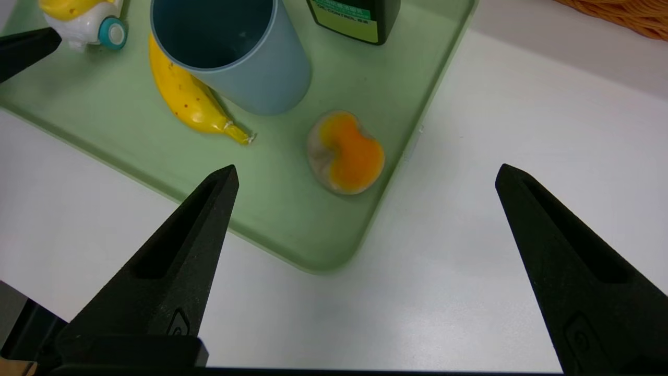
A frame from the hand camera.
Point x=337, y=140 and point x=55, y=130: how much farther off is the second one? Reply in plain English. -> Approximately 0.08 m.
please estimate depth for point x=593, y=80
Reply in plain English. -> Estimated at 0.25 m.
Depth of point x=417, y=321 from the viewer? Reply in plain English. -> About 0.25 m.
